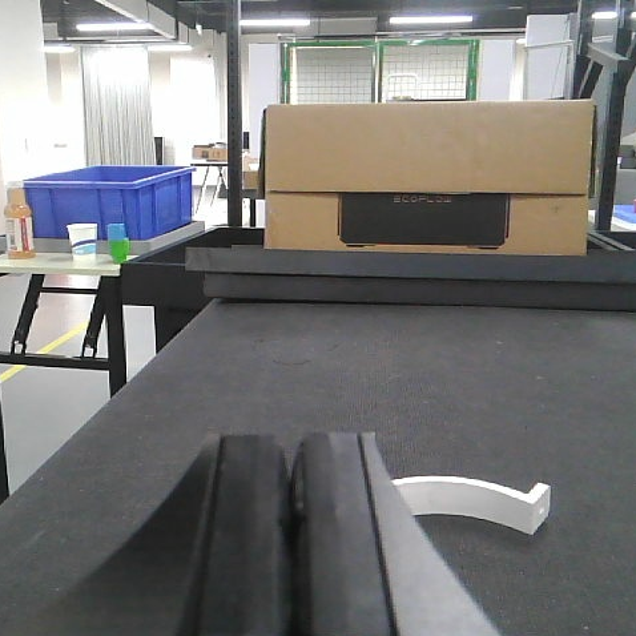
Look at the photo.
To move the blue bin located at 149,198 toward the frame edge it is already nearest, should the wrist yaw right or left?
a: left b: right
=> b
Counting pixel columns from the left edge, does the blue bin located at 149,198 come after the middle column?
a: no b: yes
=> a
